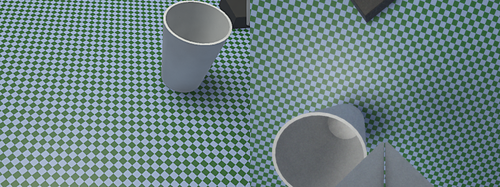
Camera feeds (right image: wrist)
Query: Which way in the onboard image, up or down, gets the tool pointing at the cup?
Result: down
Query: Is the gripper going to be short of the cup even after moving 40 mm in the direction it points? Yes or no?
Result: yes
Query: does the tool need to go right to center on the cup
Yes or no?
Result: no
